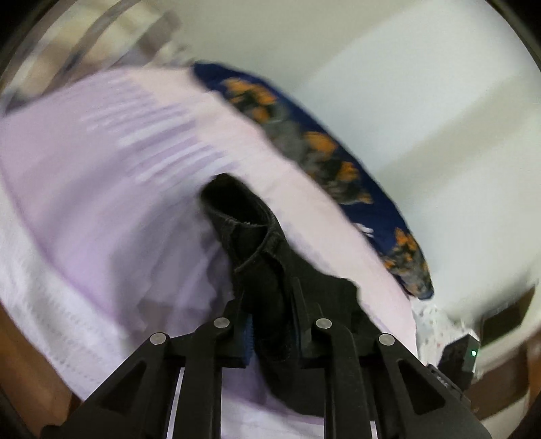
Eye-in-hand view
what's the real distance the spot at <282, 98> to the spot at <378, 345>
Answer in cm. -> 48.8 cm
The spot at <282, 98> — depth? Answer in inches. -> 16.2 in from the camera.
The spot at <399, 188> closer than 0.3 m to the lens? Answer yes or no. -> No
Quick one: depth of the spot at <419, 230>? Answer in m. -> That's 0.643 m.
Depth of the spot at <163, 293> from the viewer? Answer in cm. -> Looks like 16.2 cm.
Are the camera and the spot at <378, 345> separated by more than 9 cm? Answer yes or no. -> No
